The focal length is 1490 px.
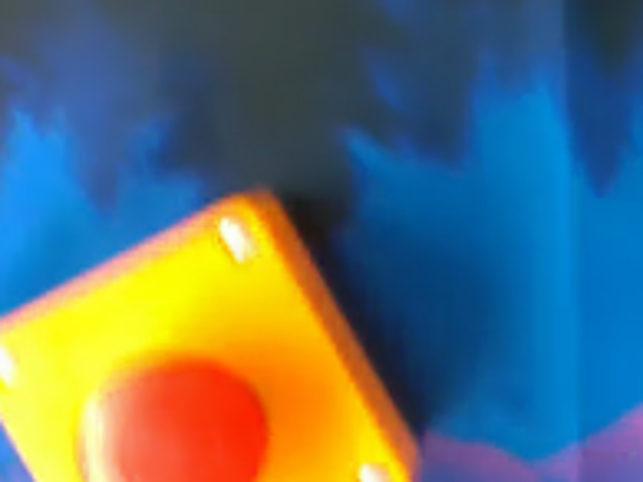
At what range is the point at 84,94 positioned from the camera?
0.403m

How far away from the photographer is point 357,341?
1.317 ft

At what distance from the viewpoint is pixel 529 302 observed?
1.295ft

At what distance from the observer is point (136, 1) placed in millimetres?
400

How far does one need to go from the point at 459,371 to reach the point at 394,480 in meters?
0.063

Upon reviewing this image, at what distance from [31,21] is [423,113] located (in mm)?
104

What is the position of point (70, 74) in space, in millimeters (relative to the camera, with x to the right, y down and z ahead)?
(-64, -44, 403)

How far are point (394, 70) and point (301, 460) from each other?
4.32 inches

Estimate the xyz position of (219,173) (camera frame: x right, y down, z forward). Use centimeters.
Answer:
(-2.7, -1.8, 40.1)

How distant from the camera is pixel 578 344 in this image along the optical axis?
0.394m

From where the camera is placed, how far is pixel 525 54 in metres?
0.389

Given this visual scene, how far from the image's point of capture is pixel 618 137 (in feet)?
1.272

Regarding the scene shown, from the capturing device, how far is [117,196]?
405 millimetres

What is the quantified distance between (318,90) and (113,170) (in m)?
0.057

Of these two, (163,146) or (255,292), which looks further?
(163,146)

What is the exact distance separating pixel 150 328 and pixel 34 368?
2.7cm

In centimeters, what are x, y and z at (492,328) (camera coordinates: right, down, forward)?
(4.5, 2.3, 39.7)

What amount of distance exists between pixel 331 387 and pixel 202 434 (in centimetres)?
3.4

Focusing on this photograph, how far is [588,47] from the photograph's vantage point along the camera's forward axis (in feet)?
1.267
